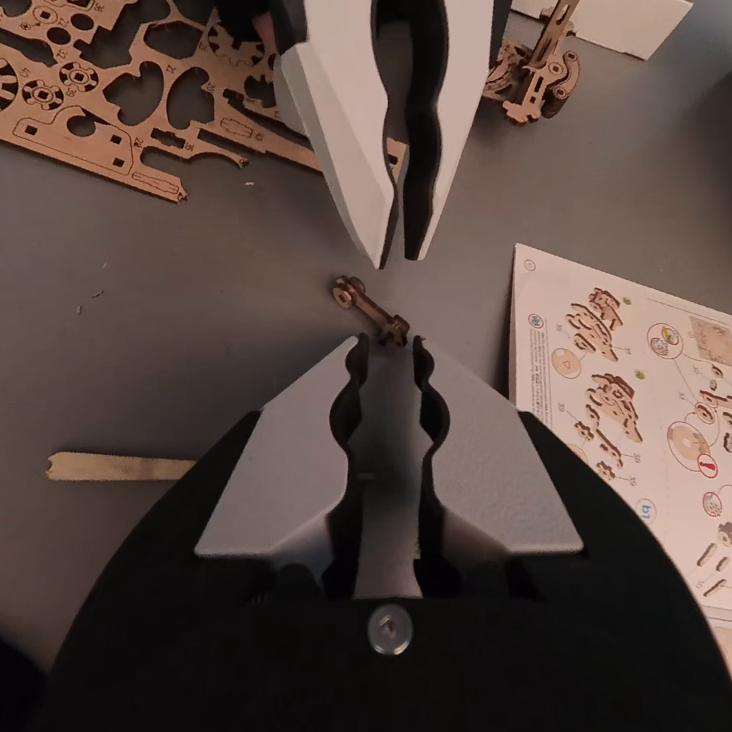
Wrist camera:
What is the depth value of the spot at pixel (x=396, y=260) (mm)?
Approximately 171 mm.
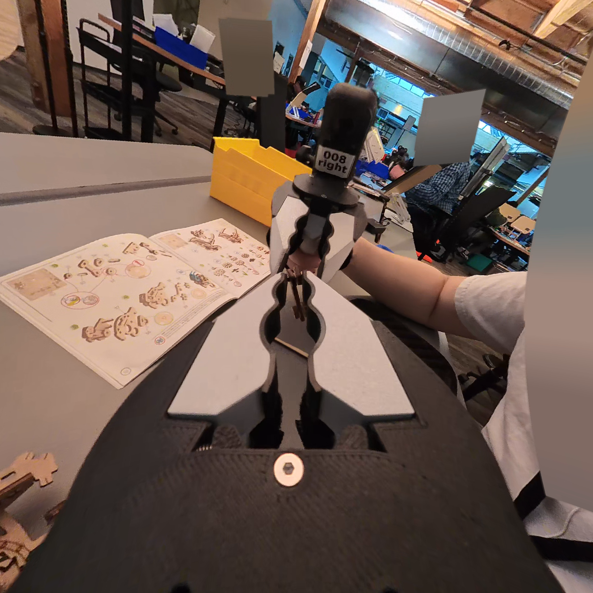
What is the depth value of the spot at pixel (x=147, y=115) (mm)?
Approximately 1973 mm.
